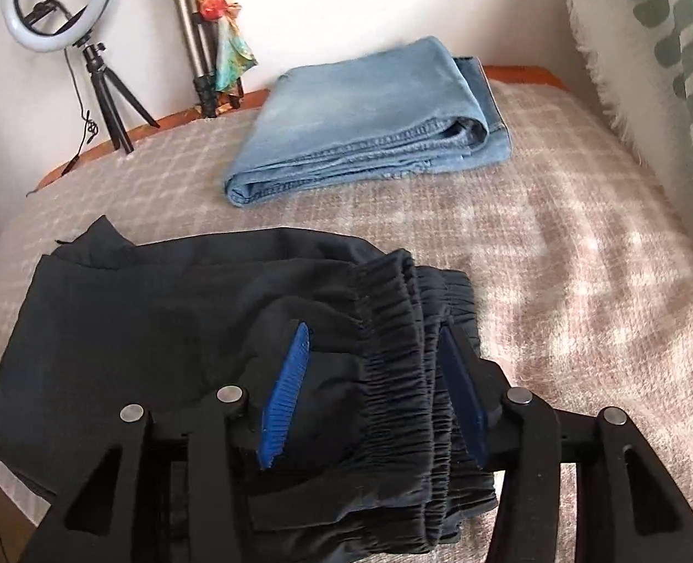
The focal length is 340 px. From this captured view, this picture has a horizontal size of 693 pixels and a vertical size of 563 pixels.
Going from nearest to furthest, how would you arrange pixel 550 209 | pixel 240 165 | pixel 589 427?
pixel 589 427
pixel 550 209
pixel 240 165

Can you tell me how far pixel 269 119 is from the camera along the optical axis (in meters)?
0.340

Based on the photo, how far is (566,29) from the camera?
13.29 inches

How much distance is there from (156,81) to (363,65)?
1.187 feet

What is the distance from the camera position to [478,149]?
0.261 m

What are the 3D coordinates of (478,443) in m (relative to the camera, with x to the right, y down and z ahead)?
(0.030, 0.039, 0.071)

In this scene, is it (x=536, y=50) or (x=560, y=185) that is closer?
(x=560, y=185)

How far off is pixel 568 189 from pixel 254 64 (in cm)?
44.4

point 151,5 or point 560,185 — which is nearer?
point 560,185

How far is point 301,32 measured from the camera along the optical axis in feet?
1.294

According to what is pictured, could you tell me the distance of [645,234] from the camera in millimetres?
210

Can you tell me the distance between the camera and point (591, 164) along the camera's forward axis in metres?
0.263

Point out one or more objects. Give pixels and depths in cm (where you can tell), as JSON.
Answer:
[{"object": "bed", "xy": [589, 282], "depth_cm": 20.3}, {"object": "tripod", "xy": [96, 65]}, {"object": "bunched elastic waistband", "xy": [396, 392], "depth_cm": 14.1}]

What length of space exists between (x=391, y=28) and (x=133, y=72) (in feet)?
1.442

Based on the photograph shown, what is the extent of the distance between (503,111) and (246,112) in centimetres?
33.7

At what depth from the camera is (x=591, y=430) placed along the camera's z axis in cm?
6.4

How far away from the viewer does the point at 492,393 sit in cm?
7.8

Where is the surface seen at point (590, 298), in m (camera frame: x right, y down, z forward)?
(0.170, 0.016, 0.197)
